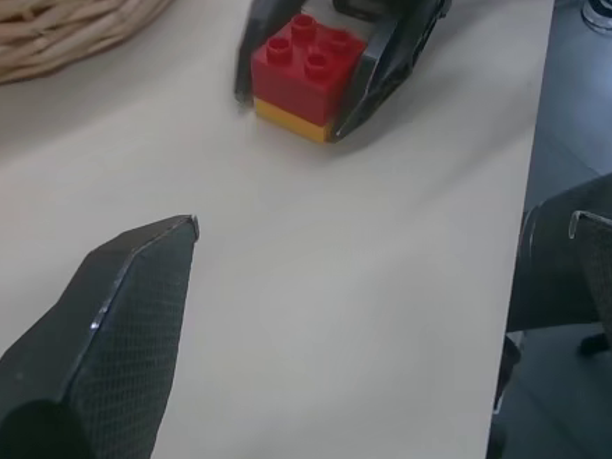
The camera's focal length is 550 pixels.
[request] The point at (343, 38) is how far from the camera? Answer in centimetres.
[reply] 20.1 cm
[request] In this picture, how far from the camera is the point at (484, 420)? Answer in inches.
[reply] 6.0 in
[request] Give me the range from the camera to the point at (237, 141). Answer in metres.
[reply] 0.204 m
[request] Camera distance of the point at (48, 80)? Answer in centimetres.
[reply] 22.2 cm
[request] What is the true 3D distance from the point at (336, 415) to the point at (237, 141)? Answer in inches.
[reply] 4.1 in
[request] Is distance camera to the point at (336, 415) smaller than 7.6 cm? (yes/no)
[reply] no
